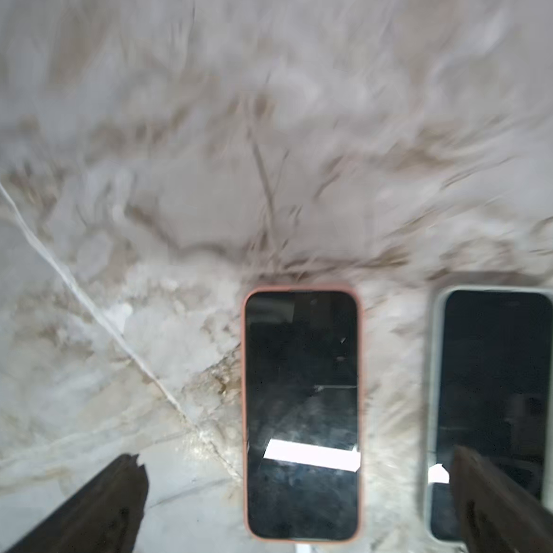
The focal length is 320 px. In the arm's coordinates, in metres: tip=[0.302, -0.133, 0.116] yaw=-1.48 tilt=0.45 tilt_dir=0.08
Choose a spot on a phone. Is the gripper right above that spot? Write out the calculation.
Phone: at (301, 324)
Spot straight below the gripper: (296, 373)
Offset right in the picture ≈ 0.003 m
Offset up in the picture ≈ 0.028 m
Picture right, in the arm's axes = (cos(yaw), sin(yaw)) = (cos(-1.48), sin(-1.48)) = (0.091, -0.996)
Picture up, in the arm's axes = (-sin(yaw), cos(yaw)) = (0.996, 0.091)
Move = offset right × picture right + offset up × picture up = 0.003 × (0.091, -0.996) + 0.028 × (0.996, 0.091) = (0.028, 0.000) m
Goal = tip + move = (0.302, -0.133) + (0.028, 0.000) = (0.330, -0.133) m
Length of the move = √(0.028² + 0.000²) = 0.028 m
Lined up (within 0.02 m)? 0.028 ≥ 0.02, so no
